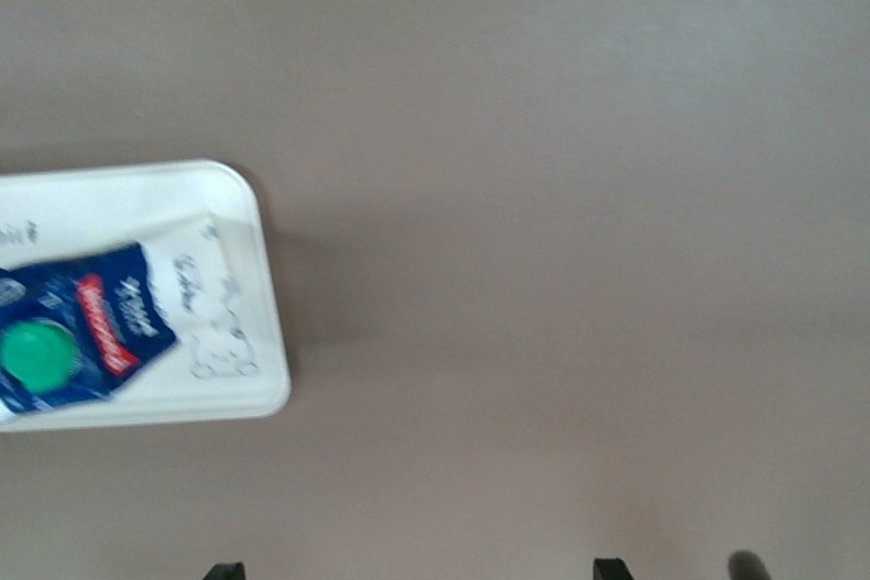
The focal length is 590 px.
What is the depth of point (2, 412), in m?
0.310
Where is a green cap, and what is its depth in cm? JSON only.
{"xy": [35, 349], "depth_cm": 29.8}
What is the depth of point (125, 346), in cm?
34.6
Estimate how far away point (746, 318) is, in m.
0.500
